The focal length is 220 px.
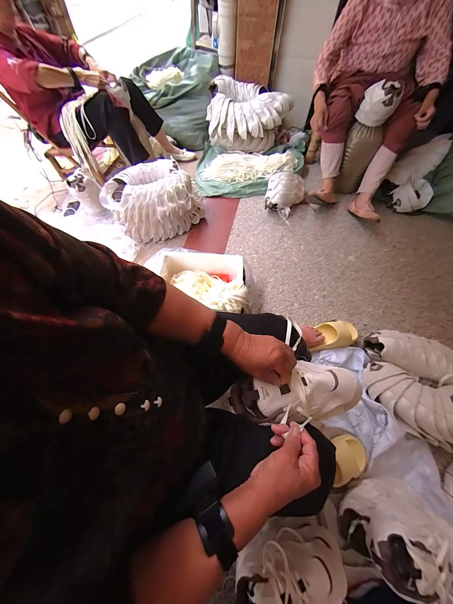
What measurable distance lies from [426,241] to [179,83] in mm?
1866

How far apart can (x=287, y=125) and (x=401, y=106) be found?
2.179 ft

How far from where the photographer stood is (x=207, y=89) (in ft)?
4.753

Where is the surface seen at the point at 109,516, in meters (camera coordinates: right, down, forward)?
(-0.096, 0.176, 0.183)

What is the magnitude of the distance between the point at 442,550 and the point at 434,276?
1030 millimetres

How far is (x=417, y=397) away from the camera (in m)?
0.694

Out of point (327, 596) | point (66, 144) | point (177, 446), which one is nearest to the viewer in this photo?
point (177, 446)

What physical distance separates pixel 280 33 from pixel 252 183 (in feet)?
2.787

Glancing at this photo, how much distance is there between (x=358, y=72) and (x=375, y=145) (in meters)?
0.338

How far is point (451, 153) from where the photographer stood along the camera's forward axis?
3.997 feet

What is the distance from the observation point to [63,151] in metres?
1.383

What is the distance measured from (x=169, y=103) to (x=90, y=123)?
62.7cm

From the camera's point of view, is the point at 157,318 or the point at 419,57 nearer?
the point at 157,318

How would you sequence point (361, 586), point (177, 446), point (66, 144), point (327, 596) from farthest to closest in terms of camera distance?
point (66, 144)
point (361, 586)
point (327, 596)
point (177, 446)

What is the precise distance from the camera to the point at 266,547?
1.538 feet

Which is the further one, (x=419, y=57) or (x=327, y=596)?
(x=419, y=57)

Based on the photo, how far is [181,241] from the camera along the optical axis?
1202mm

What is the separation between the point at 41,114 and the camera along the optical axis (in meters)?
1.249

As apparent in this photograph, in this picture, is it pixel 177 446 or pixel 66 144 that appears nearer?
pixel 177 446

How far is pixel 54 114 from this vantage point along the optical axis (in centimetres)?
124.2

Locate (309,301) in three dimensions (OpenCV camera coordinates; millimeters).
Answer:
(370, -1, 997)

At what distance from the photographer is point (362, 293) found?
1020 mm

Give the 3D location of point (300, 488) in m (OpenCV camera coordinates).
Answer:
(0.094, 0.237, 0.282)
